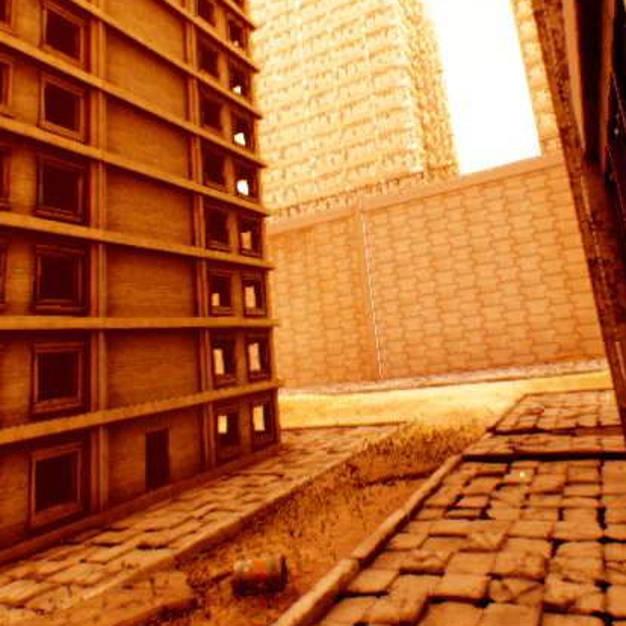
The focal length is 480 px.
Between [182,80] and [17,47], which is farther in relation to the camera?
[182,80]

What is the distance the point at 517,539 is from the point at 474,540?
848 millimetres

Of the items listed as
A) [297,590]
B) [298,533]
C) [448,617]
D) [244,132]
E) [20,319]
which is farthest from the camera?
[244,132]

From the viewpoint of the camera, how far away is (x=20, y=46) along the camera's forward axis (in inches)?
636

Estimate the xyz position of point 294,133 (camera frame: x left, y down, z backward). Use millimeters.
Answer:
(2533, -25949, -67312)

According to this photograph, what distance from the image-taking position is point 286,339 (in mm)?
55815

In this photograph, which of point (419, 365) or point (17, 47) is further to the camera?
point (419, 365)

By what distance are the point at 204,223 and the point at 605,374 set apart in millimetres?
25791

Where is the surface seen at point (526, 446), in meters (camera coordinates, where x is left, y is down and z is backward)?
(-6.91, 4.19, -15.47)

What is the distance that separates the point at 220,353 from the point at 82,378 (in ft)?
142

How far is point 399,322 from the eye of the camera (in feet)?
160

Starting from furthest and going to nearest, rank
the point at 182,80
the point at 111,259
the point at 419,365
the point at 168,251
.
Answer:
the point at 419,365 > the point at 182,80 > the point at 168,251 > the point at 111,259

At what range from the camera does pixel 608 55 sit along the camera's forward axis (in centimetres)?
253

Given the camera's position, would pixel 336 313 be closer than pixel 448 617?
No

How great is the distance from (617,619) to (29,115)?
19.9 meters

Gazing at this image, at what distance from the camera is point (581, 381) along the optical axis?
96.7 feet

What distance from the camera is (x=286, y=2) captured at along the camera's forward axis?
225ft

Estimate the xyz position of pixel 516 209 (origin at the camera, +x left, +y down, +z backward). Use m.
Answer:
(-19.21, -9.81, -42.56)

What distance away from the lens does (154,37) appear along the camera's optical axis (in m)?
21.6

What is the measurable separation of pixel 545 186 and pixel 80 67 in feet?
124

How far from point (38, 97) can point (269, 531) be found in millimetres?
15833

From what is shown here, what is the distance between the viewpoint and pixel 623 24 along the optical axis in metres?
2.15

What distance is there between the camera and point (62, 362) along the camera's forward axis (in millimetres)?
18831
